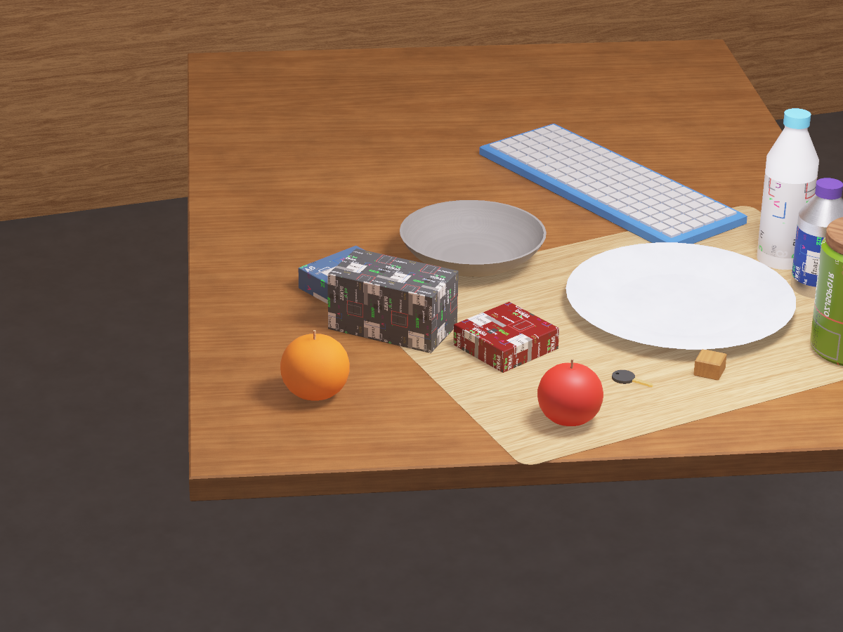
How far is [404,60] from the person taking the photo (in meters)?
2.982

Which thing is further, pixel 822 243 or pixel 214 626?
pixel 214 626

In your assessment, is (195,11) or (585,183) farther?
(195,11)

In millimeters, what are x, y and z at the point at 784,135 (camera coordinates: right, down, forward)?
(417, -207, 2347)

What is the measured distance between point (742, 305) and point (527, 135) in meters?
0.501

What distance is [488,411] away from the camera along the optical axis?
2112mm

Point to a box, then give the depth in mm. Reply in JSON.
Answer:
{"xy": [506, 336], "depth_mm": 2196}

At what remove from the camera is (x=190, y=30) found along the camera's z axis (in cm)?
436.5

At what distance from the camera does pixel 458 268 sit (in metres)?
2.330

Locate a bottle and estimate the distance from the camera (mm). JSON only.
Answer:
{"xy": [786, 189], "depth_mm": 2355}

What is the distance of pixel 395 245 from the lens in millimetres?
2450

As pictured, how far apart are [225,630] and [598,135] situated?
3.271ft

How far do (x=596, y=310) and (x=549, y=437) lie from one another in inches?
10.29

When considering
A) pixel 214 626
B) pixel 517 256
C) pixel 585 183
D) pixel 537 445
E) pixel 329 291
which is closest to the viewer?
pixel 537 445

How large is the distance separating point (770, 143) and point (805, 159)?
15.46 inches

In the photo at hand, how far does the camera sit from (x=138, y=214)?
4.460 metres

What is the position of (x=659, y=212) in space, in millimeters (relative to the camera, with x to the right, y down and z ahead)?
(292, -127, 2504)

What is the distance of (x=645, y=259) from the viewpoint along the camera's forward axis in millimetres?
2397

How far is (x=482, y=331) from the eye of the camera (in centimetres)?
220.6
